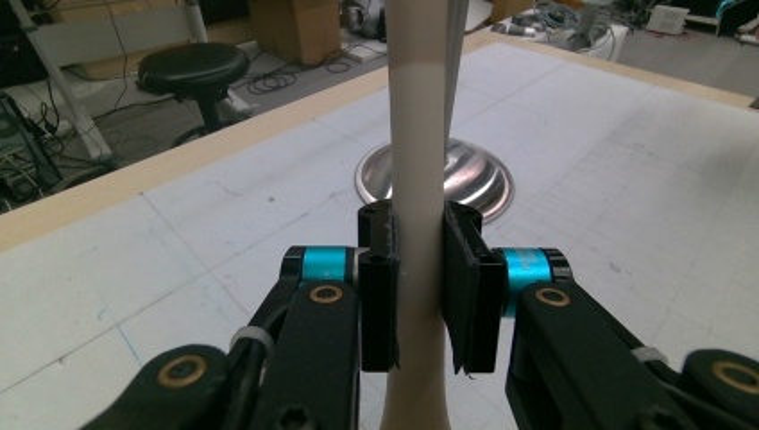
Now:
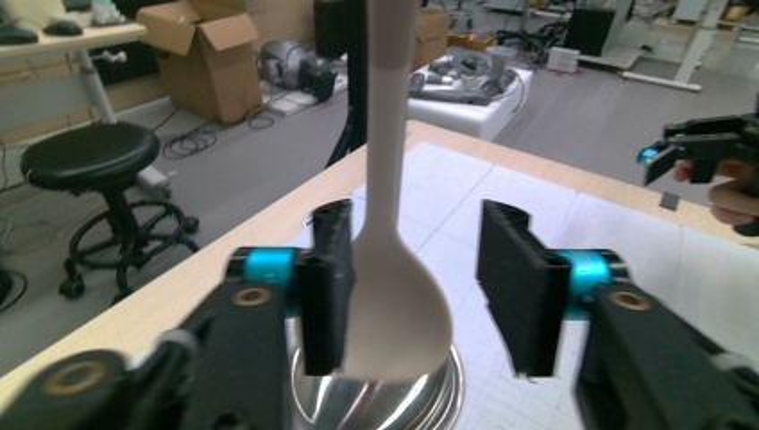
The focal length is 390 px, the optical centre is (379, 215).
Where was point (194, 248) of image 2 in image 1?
hidden
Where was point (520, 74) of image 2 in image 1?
[612, 28]
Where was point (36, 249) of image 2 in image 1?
[142, 157]
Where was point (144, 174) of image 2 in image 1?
[231, 101]
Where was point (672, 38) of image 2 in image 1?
out of view
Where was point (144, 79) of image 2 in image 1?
[235, 21]
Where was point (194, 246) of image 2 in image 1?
hidden
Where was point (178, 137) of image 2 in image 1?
[261, 75]
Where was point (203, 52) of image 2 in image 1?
out of view
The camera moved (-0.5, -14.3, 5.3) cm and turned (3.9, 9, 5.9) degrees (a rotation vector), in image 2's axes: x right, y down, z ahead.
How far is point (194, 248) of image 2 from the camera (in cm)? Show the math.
In image 1: hidden, so can't triangulate
Depth by eye ≈ 132.4 cm
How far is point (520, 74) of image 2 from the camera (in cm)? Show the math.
In image 1: (612, 28)
Lens distortion: small
Without the rotation = (612, 28) rotated by (-3.9, -9, -5.9) degrees = (514, 54)
Shift in y = 54 - 74 = -20 px
Pixels from centre = 54 - 215 = -161 px
Depth = (focal length × move down - pixels from centre × move ahead) / shift = (390 × (-14.3) - (-161) × 5.3) / (-20) = (-5577 - (-853.3)) / (-20) = -4723.7 / (-20) = 236.2 cm
